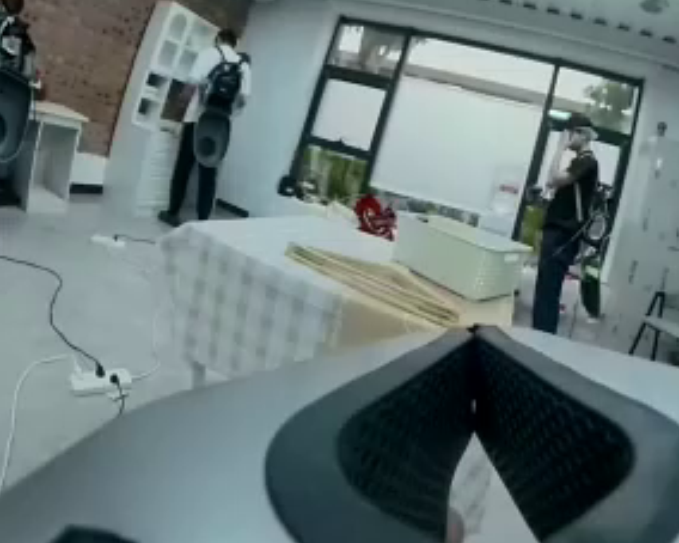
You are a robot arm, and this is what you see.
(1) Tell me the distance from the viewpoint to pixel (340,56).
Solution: approx. 379.0 cm
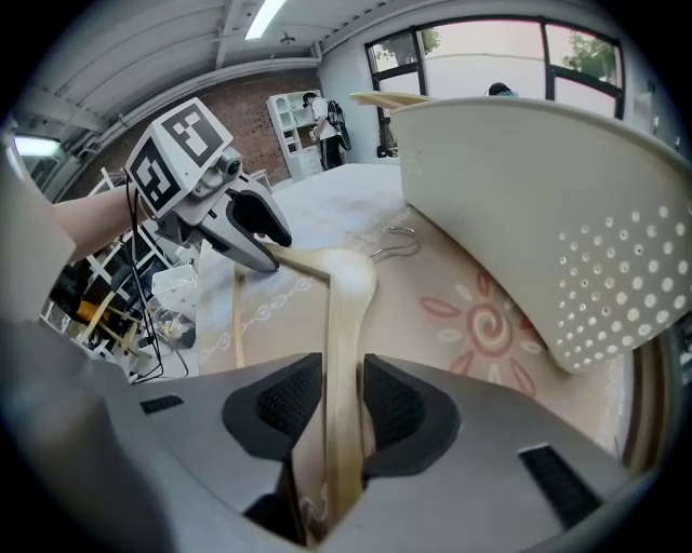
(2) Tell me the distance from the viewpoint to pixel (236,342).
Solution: approx. 13.1 cm
